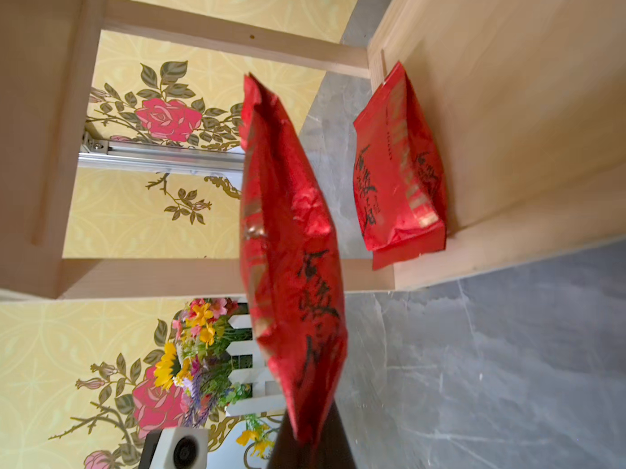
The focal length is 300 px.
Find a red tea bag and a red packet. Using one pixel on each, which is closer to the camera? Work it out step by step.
Red tea bag: at (399, 183), depth ≈ 16.3 cm
Red packet: at (289, 247), depth ≈ 9.3 cm
Compare the depths: 9.3 < 16.3
Closer: red packet
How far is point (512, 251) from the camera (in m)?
0.120
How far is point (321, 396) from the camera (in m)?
0.079
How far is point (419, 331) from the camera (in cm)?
20.9
